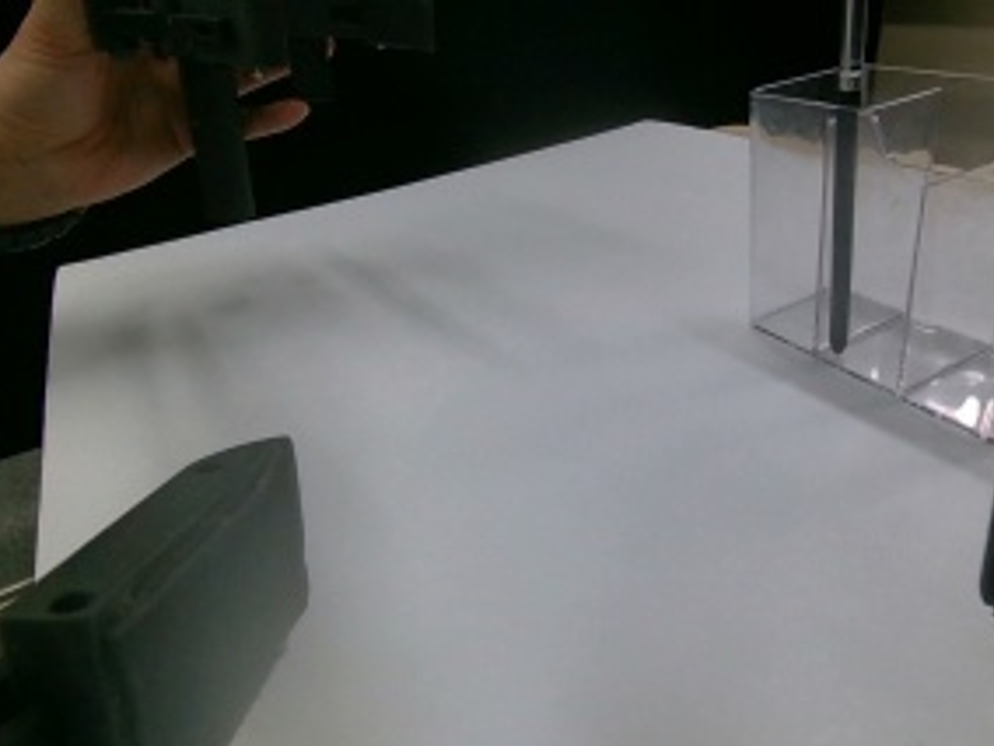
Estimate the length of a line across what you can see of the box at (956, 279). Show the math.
Actual size ≈ 12.3 cm
Edges: (945, 418), (973, 76)
Size in pixels = √((973 − 945)² + (418 − 76)²) = 343 px
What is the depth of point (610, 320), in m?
0.362
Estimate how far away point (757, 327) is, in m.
0.335
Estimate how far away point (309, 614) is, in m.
0.223
